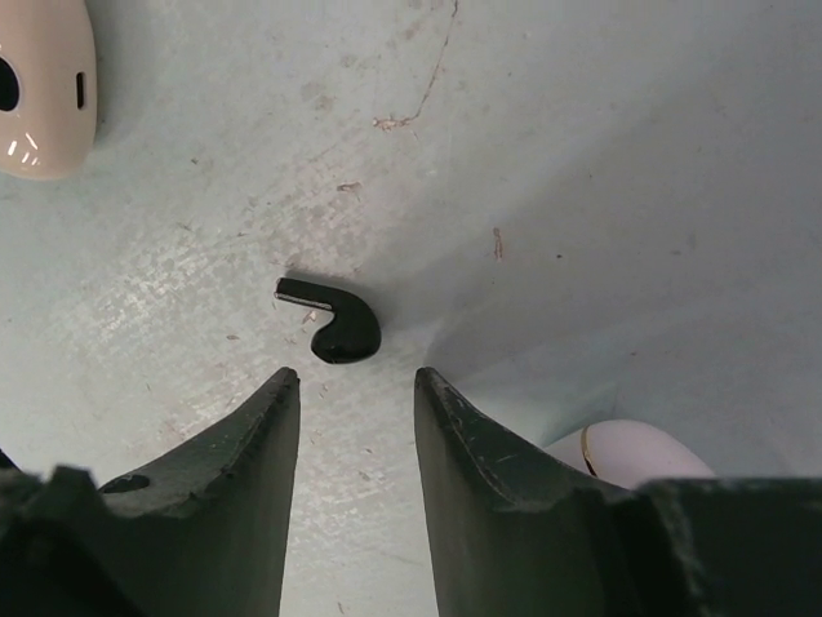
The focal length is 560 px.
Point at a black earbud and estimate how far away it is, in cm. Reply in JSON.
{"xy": [332, 324], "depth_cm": 14.5}
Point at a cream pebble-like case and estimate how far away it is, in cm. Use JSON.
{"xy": [5, 80], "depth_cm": 12.3}
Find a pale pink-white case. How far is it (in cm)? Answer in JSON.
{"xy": [631, 455], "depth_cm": 12.1}
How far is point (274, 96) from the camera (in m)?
0.128
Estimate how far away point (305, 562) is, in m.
0.210
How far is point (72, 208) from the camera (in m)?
0.165
